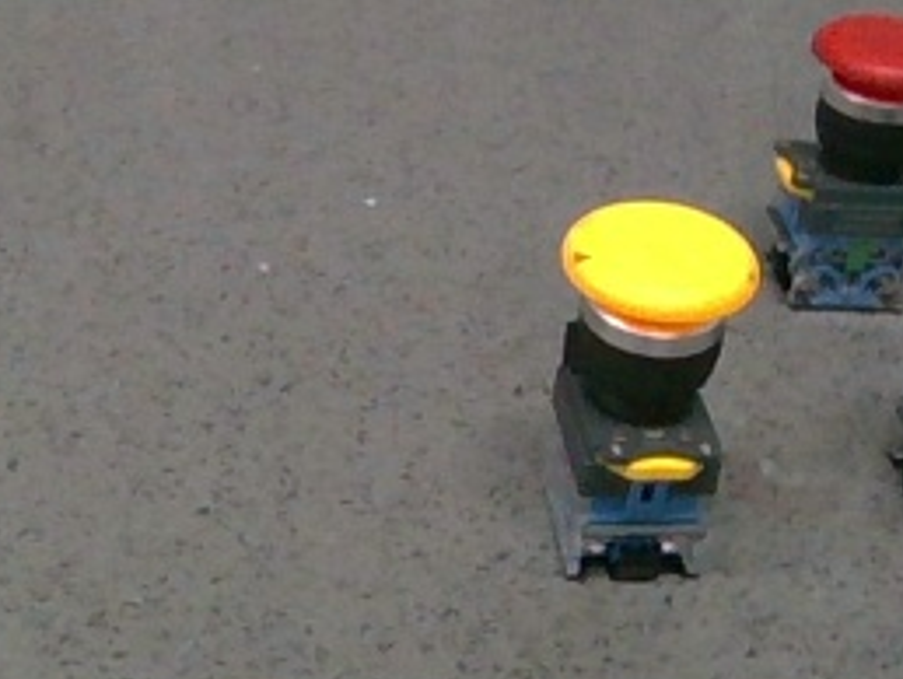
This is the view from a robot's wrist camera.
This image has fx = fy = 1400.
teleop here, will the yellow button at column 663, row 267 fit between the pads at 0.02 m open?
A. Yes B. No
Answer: B. No
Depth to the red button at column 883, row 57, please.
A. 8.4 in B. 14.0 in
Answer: B. 14.0 in
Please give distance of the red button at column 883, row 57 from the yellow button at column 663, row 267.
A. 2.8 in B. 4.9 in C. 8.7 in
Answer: B. 4.9 in
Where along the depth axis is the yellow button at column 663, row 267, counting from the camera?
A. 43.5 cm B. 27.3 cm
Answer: B. 27.3 cm
